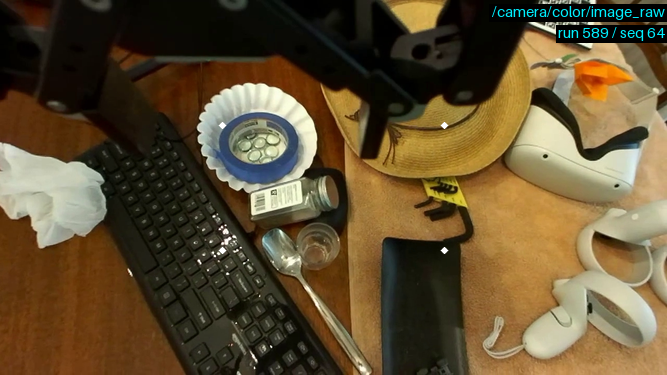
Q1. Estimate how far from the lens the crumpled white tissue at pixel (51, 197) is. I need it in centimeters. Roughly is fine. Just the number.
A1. 48

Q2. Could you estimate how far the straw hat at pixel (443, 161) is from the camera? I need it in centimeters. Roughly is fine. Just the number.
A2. 53

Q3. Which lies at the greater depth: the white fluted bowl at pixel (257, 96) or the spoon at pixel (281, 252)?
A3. white fluted bowl

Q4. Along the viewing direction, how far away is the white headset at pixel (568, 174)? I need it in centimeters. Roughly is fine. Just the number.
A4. 52

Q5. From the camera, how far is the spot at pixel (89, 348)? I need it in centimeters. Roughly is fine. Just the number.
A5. 43

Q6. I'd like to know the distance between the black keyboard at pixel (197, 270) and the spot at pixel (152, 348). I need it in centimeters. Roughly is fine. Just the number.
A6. 10

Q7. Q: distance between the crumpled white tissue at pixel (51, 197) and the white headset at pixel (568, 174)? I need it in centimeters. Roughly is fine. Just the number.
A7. 67

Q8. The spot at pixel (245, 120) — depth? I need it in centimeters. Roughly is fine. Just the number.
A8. 54

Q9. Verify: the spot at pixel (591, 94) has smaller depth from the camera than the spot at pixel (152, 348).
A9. No

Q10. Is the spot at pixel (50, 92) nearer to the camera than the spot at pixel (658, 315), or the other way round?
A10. spot at pixel (50, 92)

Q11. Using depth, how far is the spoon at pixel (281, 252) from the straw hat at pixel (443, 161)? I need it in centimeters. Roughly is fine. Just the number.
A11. 25

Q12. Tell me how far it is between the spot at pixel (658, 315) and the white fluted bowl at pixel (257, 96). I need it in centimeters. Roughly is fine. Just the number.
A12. 62

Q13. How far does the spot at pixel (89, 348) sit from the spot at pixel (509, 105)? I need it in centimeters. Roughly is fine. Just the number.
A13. 62

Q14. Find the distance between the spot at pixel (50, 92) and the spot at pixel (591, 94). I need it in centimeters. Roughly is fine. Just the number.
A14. 60

